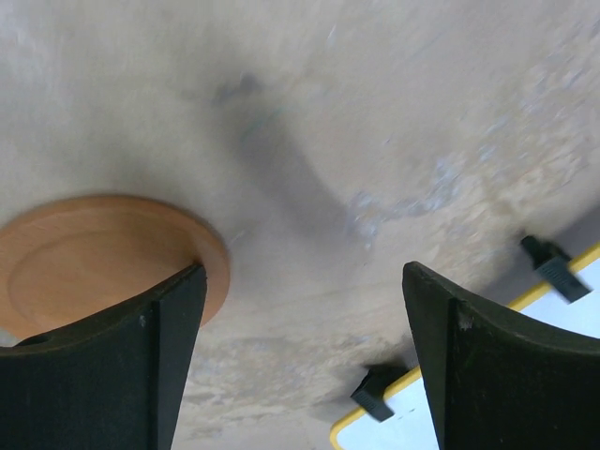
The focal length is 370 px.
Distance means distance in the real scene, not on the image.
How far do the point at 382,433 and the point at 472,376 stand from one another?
22.9 centimetres

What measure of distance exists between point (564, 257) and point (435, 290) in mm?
148

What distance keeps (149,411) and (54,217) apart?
0.231 feet

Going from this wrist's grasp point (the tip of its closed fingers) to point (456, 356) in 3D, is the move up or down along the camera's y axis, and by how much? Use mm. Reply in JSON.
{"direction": "down", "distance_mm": 18}

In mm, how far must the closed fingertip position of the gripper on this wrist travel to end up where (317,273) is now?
37

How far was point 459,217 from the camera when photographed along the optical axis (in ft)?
0.610

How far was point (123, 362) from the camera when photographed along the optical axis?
83 millimetres

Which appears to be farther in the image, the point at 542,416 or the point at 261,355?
the point at 261,355

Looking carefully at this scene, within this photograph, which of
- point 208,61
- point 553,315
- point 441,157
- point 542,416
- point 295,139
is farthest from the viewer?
point 553,315

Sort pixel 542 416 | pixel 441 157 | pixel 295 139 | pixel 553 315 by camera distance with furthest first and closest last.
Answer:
pixel 553 315 → pixel 441 157 → pixel 295 139 → pixel 542 416

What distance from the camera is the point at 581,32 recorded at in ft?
0.429

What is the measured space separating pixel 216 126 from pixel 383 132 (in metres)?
0.061

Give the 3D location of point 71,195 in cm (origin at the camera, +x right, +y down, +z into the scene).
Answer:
(-7.7, -1.1, 12.0)

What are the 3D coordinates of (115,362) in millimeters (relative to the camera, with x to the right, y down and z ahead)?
(-42, 29, 80)

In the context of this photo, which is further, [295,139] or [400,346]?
[400,346]

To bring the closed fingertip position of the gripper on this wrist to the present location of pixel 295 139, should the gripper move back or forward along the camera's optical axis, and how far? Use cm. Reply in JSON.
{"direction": "back", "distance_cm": 2.0}

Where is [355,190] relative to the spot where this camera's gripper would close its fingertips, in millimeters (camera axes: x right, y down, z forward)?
(22, -32, 4)

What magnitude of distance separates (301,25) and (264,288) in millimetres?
118

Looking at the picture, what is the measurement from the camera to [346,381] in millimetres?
293

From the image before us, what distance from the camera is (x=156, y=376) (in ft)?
0.330

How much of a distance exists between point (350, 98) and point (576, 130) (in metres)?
0.116

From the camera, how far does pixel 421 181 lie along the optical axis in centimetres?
16.1

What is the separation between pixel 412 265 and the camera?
13.8cm

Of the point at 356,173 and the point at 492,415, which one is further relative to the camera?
the point at 356,173

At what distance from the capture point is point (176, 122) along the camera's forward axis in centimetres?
11.3

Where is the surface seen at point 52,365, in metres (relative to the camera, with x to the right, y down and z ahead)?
(-0.042, 0.022, 0.060)

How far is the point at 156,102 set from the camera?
0.353ft
